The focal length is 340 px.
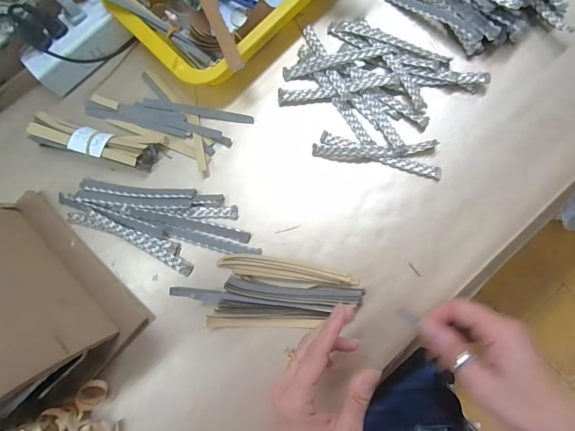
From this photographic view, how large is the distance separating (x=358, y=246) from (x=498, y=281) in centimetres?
80.2

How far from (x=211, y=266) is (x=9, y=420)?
21.7cm

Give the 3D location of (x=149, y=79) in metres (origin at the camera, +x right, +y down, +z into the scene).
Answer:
(-0.164, -0.163, 0.422)

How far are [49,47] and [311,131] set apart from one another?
29.9 cm

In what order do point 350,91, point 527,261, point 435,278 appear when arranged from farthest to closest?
point 527,261
point 350,91
point 435,278

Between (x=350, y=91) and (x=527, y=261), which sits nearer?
(x=350, y=91)

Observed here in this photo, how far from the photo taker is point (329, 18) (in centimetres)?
40.8

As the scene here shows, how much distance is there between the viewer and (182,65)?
37.7cm

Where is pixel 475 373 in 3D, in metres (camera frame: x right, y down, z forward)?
(0.142, 0.119, 0.250)

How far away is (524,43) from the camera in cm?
36.9

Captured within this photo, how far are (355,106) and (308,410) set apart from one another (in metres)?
0.303

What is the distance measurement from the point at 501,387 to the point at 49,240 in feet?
1.455

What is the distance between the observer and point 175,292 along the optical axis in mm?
373

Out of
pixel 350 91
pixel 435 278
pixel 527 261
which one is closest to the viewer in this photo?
pixel 435 278

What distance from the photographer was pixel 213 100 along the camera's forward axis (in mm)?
411

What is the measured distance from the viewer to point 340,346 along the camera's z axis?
29.4 cm

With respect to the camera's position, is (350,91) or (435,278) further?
(350,91)

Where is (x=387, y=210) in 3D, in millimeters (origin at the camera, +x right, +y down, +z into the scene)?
(108, -6, 362)

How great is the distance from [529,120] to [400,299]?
0.786ft

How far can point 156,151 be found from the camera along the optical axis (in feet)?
1.310

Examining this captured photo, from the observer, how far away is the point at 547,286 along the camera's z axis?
92.5 centimetres

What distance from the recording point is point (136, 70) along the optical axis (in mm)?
425
